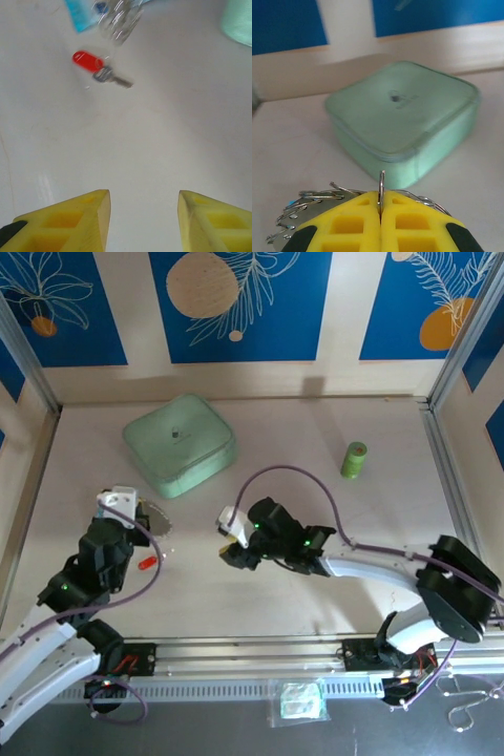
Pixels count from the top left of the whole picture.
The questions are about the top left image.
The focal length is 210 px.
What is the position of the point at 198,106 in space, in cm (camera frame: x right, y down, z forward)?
(8.3, -2.2, 23.1)

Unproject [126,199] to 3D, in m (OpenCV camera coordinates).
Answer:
(0.001, 0.071, 0.199)

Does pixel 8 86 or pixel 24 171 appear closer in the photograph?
pixel 24 171

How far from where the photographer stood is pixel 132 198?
19.9 centimetres

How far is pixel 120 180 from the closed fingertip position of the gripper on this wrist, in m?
0.116

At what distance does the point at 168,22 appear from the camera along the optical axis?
0.292 metres

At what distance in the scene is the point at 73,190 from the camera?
209 millimetres

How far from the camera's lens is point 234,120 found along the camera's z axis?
0.219 m

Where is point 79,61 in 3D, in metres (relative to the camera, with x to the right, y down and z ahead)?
(-0.060, -0.085, 0.275)

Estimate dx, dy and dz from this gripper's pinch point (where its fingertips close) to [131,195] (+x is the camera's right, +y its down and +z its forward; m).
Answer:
(-0.004, 0.034, 0.106)

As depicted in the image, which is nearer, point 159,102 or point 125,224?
point 125,224

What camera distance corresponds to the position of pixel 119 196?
201 mm

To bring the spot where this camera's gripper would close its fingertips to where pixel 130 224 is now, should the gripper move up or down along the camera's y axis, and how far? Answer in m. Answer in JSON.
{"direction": "down", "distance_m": 0.057}

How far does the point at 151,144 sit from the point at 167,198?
0.184 ft

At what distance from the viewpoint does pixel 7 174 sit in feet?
0.736

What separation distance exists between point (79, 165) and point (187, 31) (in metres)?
0.227

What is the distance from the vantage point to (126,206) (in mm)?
196

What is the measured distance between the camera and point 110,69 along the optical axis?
0.266 meters

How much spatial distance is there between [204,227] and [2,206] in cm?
21.5

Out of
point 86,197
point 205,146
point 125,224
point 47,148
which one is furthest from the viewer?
point 47,148

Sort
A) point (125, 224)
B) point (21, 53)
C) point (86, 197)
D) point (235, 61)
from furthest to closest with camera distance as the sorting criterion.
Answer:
point (21, 53)
point (235, 61)
point (125, 224)
point (86, 197)

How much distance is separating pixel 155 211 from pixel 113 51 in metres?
0.207

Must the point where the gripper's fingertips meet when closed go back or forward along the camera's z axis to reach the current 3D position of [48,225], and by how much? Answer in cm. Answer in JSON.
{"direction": "back", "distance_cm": 2.5}

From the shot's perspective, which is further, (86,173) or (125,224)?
(86,173)

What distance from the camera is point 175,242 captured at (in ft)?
0.585

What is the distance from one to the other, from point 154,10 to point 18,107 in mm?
233
